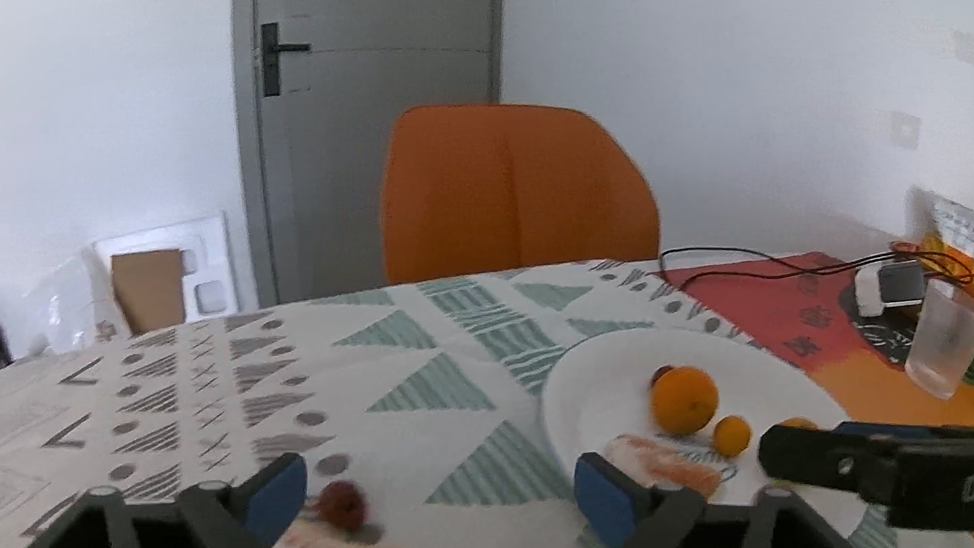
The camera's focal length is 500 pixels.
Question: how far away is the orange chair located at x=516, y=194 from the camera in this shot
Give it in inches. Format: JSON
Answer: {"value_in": 30.0}

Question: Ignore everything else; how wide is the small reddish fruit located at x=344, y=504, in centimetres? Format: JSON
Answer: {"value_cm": 2.5}

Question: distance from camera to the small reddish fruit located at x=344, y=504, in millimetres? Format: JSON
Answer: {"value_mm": 226}

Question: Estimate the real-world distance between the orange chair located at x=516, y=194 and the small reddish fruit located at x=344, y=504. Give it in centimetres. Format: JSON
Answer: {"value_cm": 63.9}

